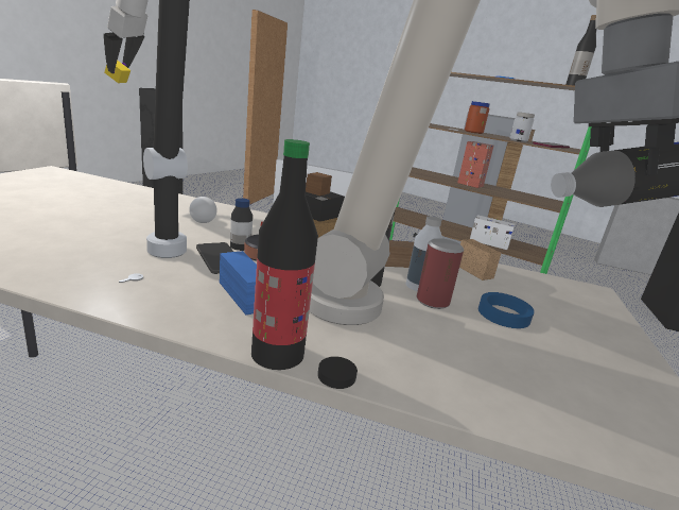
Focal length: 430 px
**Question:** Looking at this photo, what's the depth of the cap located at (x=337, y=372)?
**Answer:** The cap located at (x=337, y=372) has a depth from the camera of 577 mm.

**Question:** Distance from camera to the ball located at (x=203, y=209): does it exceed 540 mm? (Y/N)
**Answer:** Y

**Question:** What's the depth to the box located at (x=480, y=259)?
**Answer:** The z-distance from the camera to the box located at (x=480, y=259) is 976 mm.

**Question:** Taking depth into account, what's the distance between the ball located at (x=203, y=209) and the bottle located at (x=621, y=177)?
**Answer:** The actual distance between the ball located at (x=203, y=209) and the bottle located at (x=621, y=177) is close to 857 mm.

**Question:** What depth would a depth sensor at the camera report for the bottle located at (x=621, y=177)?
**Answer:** Relative to the camera, the bottle located at (x=621, y=177) sits at a depth of 509 mm.

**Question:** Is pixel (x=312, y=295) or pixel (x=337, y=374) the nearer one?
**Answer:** Depth-wise, of pixel (x=312, y=295) and pixel (x=337, y=374), the nearer is pixel (x=337, y=374).

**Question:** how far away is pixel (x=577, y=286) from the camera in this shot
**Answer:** Seen from the camera, pixel (x=577, y=286) lies at a depth of 1020 mm.

